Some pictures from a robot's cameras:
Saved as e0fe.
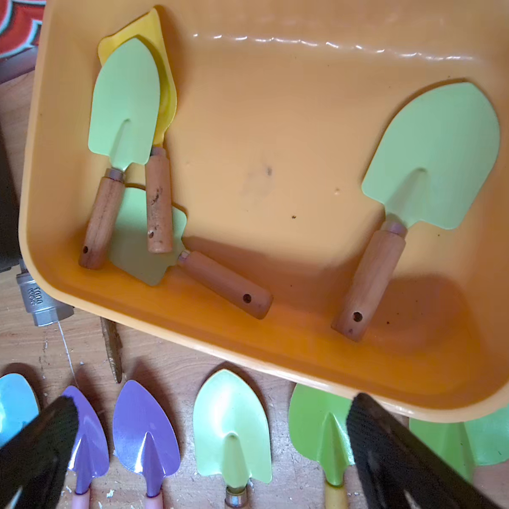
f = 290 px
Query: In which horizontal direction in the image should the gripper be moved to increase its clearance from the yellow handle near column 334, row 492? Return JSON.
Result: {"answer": "left"}
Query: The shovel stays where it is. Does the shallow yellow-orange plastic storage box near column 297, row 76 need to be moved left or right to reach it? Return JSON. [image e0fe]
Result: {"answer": "right"}
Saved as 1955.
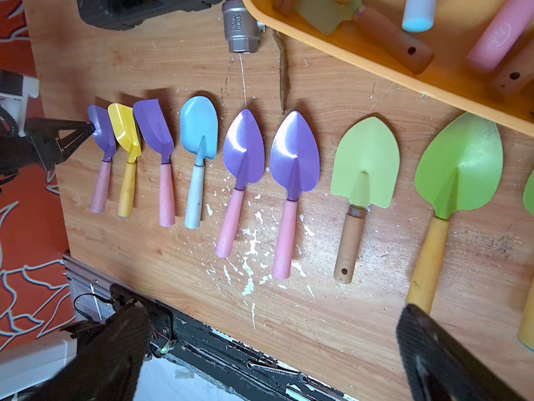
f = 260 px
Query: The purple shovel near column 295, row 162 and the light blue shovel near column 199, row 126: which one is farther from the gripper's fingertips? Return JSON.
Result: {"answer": "light blue shovel"}
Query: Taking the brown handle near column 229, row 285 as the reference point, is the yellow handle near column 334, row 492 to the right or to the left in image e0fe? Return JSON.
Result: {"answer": "right"}
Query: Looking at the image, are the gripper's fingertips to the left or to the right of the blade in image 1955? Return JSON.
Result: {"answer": "right"}
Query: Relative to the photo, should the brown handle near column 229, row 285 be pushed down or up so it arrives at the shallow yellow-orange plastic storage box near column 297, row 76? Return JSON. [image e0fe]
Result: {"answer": "up"}
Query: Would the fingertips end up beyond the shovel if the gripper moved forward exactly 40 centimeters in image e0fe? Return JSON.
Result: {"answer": true}
